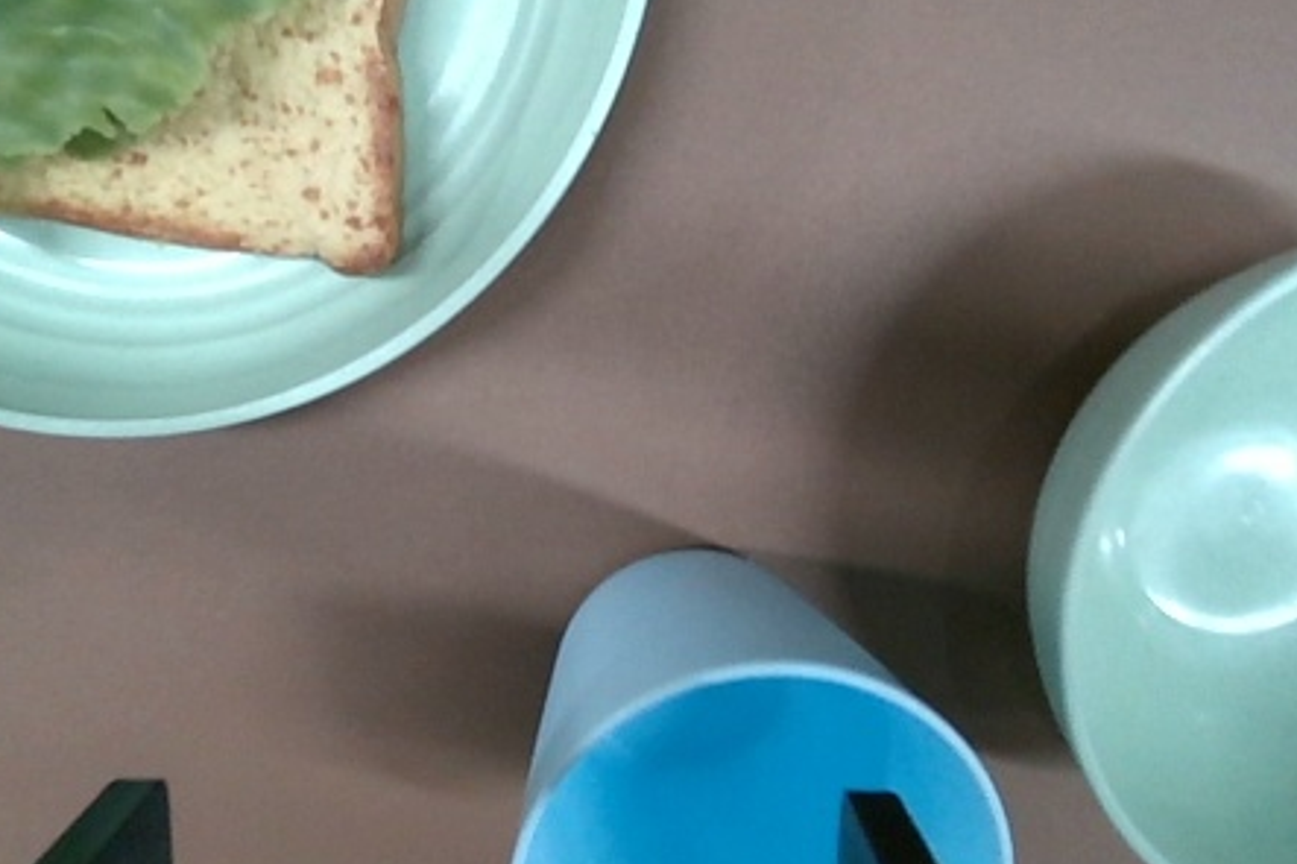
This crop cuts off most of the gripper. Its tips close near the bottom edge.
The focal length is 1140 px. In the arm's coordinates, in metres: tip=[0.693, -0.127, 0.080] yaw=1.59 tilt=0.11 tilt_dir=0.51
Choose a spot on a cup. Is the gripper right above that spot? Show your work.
Cup: at (715, 716)
Spot straight below the gripper: (506, 831)
Offset right in the picture ≈ 0.045 m
Offset up in the picture ≈ -0.021 m, ignoring height (the point only appears above the landing spot because of the viewpoint)
Picture right, in the arm's axes = (cos(yaw), sin(yaw)) = (cos(1.59), sin(1.59)) = (-0.019, 1.000)
Picture up, in the arm's axes = (-sin(yaw), cos(yaw)) = (-1.000, -0.019)
Move = offset right × picture right + offset up × picture up = 0.045 × (-0.019, 1.000) + (-0.021) × (-1.000, -0.019) = (0.020, 0.045) m
New position = tip + move = (0.693, -0.127) + (0.020, 0.045) = (0.713, -0.082) m
Length of the move = √(0.020² + 0.045²) = 0.049 m
Lined up (within 0.02 m)? 0.049 ≥ 0.02, so no
